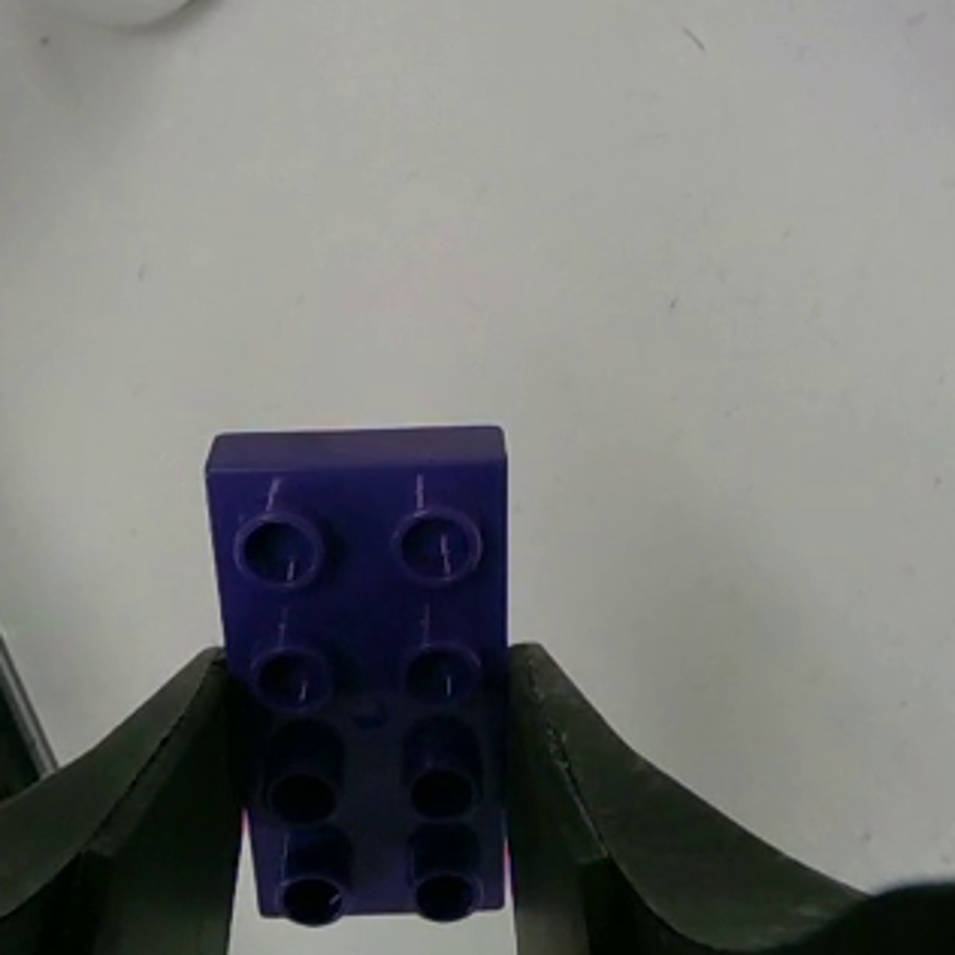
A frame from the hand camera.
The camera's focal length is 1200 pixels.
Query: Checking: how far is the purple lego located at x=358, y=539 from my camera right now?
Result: Estimated at 5.0 in.
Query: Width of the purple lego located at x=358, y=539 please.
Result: It's about 1.2 in across.
